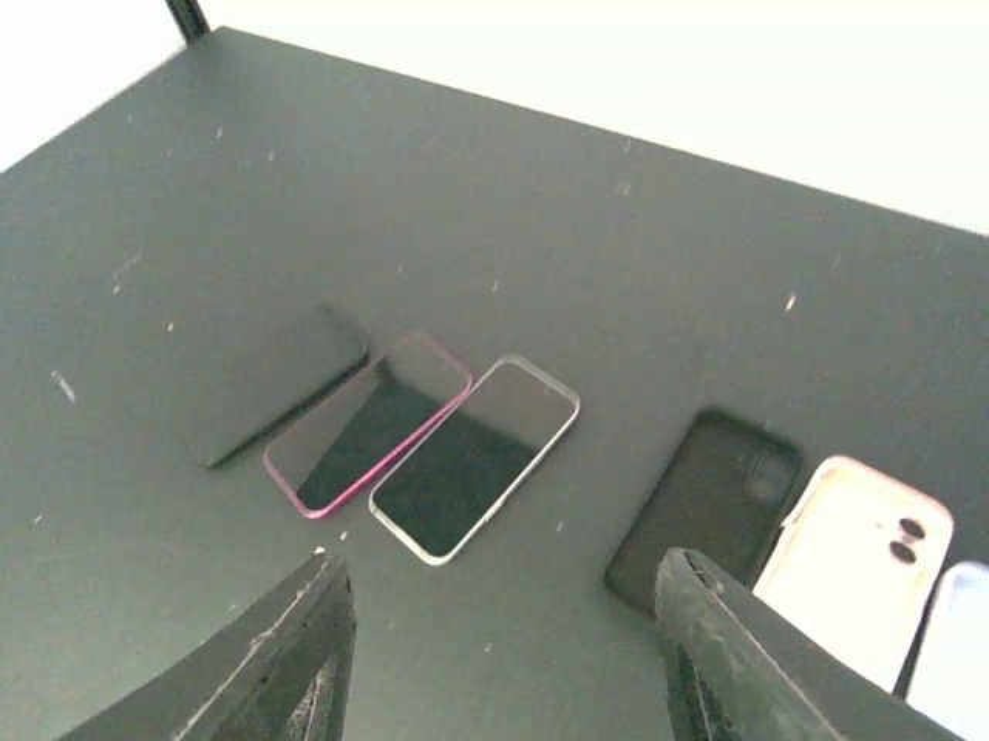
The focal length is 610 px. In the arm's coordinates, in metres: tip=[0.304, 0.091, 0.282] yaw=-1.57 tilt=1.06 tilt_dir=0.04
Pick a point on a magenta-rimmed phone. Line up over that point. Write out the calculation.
Magenta-rimmed phone: pixel (345, 443)
Spot straight below the gripper: (537, 726)
Offset right in the picture ≈ -0.128 m
Offset up in the picture ≈ 0.170 m
Picture right, in the arm's axes = (cos(yaw), sin(yaw)) = (cos(-1.57), sin(-1.57)) = (0.001, -1.000)
Picture up, in the arm's axes = (-sin(yaw), cos(yaw)) = (1.000, 0.001)
Move = offset right × picture right + offset up × picture up = -0.128 × (0.001, -1.000) + 0.170 × (1.000, 0.001) = (0.170, 0.128) m
Target = tip + move = (0.304, 0.091) + (0.170, 0.128) = (0.474, 0.219) m
Length of the move = √(0.170² + 0.128²) = 0.213 m
Lined up before moving (within 0.02 m)? 0.213 ≥ 0.02, so no
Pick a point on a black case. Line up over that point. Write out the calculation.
Black case: pixel (722, 497)
Spot straight below the gripper: (537, 726)
Offset right in the picture ≈ 0.119 m
Offset up in the picture ≈ 0.124 m
Picture right, in the arm's axes = (cos(yaw), sin(yaw)) = (cos(-1.57), sin(-1.57)) = (0.001, -1.000)
Picture up, in the arm's axes = (-sin(yaw), cos(yaw)) = (1.000, 0.001)
Move = offset right × picture right + offset up × picture up = 0.119 × (0.001, -1.000) + 0.124 × (1.000, 0.001) = (0.124, -0.119) m
Target = tip + move = (0.304, 0.091) + (0.124, -0.119) = (0.428, -0.028) m
Length of the move = √(0.124² + (-0.119)²) = 0.172 m
Lined up before moving (within 0.02 m)? 0.172 ≥ 0.02, so no
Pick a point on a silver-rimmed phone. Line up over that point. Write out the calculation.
Silver-rimmed phone: pixel (455, 479)
Spot straight below the gripper: (537, 726)
Offset right in the picture ≈ -0.049 m
Offset up in the picture ≈ 0.141 m
Picture right, in the arm's axes = (cos(yaw), sin(yaw)) = (cos(-1.57), sin(-1.57)) = (0.001, -1.000)
Picture up, in the arm's axes = (-sin(yaw), cos(yaw)) = (1.000, 0.001)
Move = offset right × picture right + offset up × picture up = -0.049 × (0.001, -1.000) + 0.141 × (1.000, 0.001) = (0.141, 0.049) m
Target = tip + move = (0.304, 0.091) + (0.141, 0.049) = (0.445, 0.140) m
Length of the move = √(0.141² + 0.049²) = 0.149 m
Lined up before moving (within 0.02 m)? 0.149 ≥ 0.02, so no
